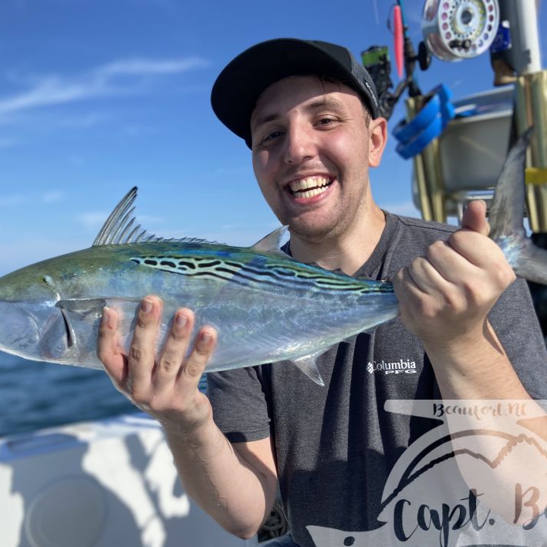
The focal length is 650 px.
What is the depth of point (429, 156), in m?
1.501
